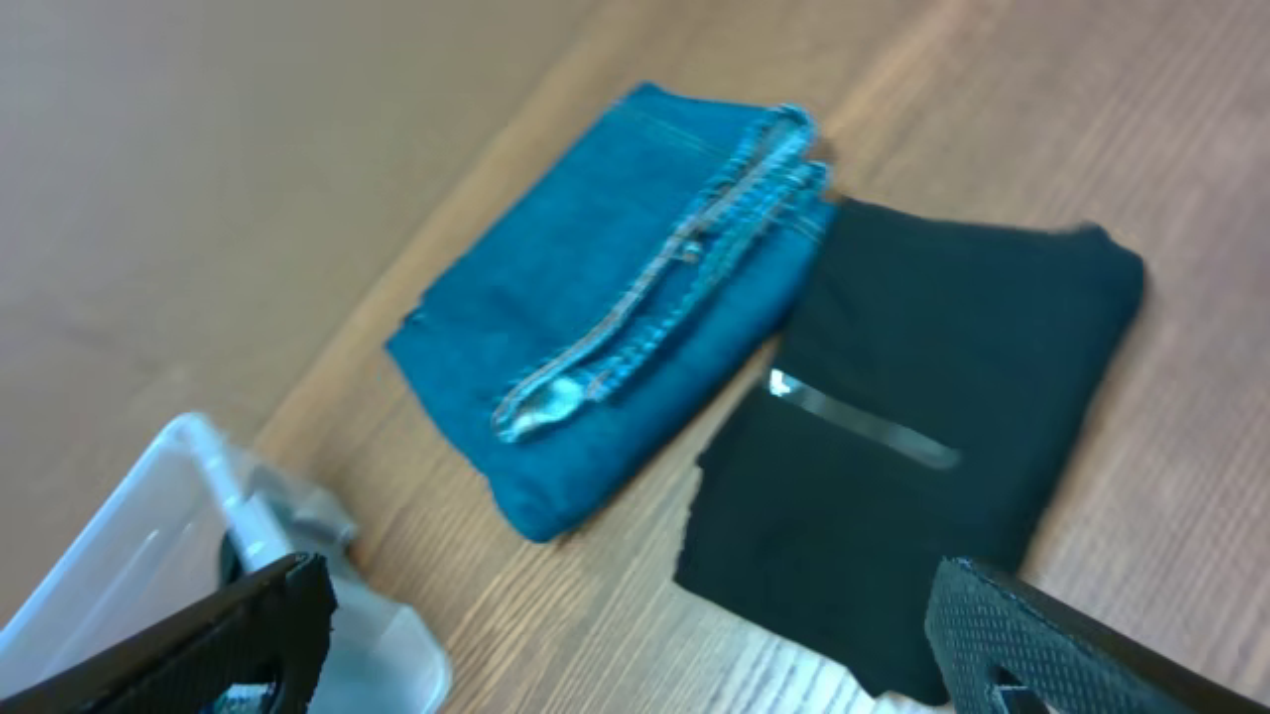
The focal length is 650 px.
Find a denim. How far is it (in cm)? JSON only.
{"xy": [566, 346], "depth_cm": 42.1}
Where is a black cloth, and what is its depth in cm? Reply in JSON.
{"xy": [959, 320], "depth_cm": 31.6}
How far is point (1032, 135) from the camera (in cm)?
38.8
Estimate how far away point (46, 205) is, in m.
0.502
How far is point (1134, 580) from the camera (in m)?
0.271
